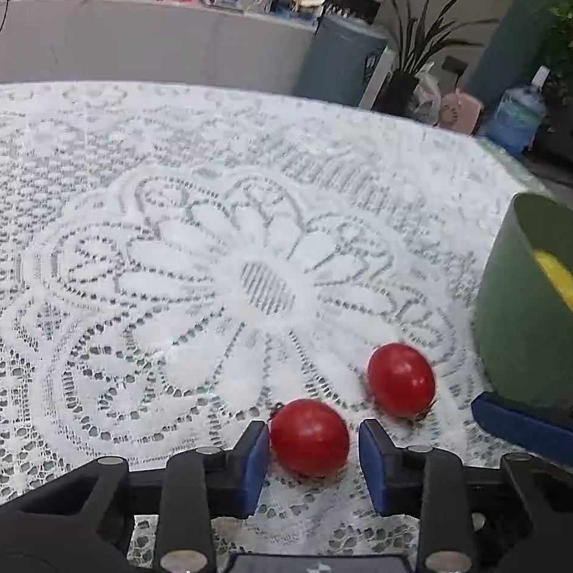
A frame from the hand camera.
Prompt: What gripper opening do I need for the red tomato at column 401, row 377?
Response: It's about 2.9cm across.

Prompt: Distance between the red tomato at column 401, row 377 and the green bowl at column 538, row 352 please
Response: Around 6.8cm, point to point.

Prompt: What's the depth of the red tomato at column 401, row 377 in this frame?
Response: Somewhere near 19.7cm.

